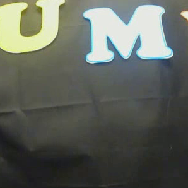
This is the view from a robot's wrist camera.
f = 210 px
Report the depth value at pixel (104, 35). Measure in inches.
34.3 inches.
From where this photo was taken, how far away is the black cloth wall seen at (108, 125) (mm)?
848 millimeters.
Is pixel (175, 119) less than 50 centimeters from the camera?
No.
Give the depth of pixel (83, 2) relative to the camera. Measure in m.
0.897 meters.
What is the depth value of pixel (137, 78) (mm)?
859 millimeters.
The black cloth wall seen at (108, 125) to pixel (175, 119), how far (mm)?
301 millimeters.
